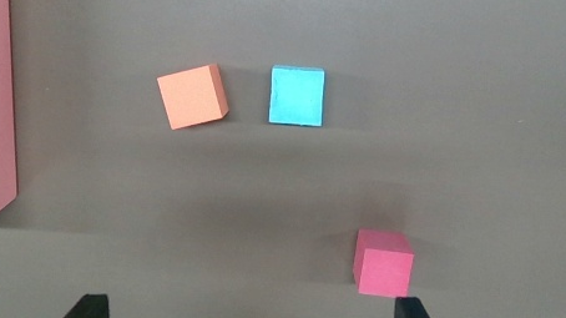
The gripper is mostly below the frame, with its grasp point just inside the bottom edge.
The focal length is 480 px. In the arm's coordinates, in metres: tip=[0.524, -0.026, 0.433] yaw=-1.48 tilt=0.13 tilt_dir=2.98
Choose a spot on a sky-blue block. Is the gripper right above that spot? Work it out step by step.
Sky-blue block: at (298, 87)
Going straight down, the gripper lands at: (285, 108)
Offset right in the picture ≈ 0.014 m
Offset up in the picture ≈ 0.023 m
Picture right, in the arm's axes = (cos(yaw), sin(yaw)) = (cos(-1.48), sin(-1.48)) = (0.091, -0.996)
Picture up, in the arm's axes = (-sin(yaw), cos(yaw)) = (0.996, 0.091)
Move = offset right × picture right + offset up × picture up = 0.014 × (0.091, -0.996) + 0.023 × (0.996, 0.091) = (0.024, -0.012) m
Target = tip + move = (0.524, -0.026) + (0.024, -0.012) = (0.548, -0.038) m
Distance to move = √(0.024² + (-0.012)²) = 0.027 m
Lined up (within 0.02 m)? 0.027 ≥ 0.02, so no
